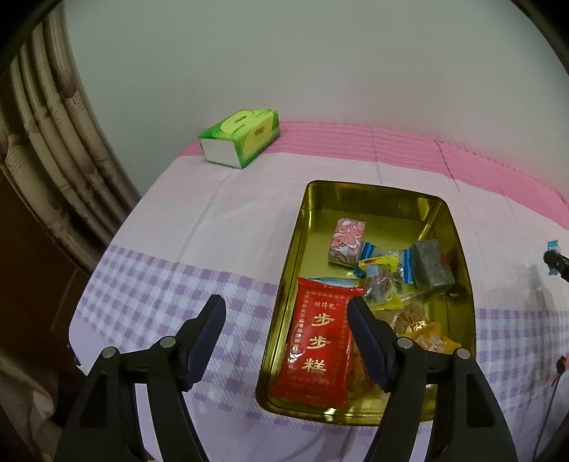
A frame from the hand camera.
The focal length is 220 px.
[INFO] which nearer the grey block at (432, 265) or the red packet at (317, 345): The red packet
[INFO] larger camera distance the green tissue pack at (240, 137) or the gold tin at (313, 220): The green tissue pack
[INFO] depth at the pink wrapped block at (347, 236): 22 cm
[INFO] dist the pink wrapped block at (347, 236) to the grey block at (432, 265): 10 cm
